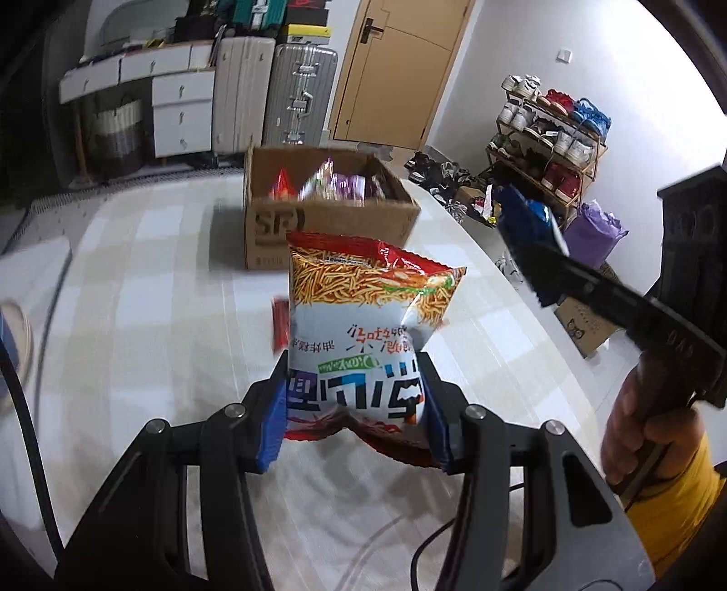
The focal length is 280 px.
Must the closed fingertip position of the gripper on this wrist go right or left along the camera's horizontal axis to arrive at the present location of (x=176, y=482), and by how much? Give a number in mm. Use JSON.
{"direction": "left", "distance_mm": 49}

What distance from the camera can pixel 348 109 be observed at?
84.04 inches

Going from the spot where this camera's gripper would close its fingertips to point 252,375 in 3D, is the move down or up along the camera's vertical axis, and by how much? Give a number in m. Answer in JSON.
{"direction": "down", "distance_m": 0.054}

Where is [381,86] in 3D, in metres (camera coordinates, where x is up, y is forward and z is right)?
(1.829, 2.041, 0.220)

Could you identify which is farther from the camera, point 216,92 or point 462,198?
point 462,198

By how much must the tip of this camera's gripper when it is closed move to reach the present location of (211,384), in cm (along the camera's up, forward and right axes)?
(-6.2, 10.8, -14.6)

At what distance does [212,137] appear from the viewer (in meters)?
1.317

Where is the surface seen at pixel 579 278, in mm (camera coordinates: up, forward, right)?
(7, 147, 154)

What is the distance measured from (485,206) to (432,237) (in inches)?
34.06

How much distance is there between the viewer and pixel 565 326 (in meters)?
1.292

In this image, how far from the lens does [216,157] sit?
1.522 m

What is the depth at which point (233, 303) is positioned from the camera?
30.9cm

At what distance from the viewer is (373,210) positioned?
0.321 metres

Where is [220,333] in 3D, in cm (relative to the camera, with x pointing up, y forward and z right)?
(-5.1, 28.0, -15.2)

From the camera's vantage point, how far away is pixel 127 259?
30.3 centimetres

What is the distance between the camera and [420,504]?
0.661ft

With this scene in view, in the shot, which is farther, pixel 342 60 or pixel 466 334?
pixel 342 60

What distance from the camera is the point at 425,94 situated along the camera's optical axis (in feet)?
7.309

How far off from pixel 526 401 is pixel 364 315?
1.120ft

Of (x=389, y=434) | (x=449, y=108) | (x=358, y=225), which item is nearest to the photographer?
(x=389, y=434)

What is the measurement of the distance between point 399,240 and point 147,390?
14.05 inches

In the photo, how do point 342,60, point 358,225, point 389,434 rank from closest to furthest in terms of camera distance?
point 389,434 → point 358,225 → point 342,60

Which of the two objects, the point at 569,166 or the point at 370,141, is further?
the point at 370,141

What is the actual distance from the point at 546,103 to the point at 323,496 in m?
2.097

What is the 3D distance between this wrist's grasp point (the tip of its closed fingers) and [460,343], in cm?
25.9

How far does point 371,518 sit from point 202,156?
6.550 ft

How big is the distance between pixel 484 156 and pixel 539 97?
0.971 meters
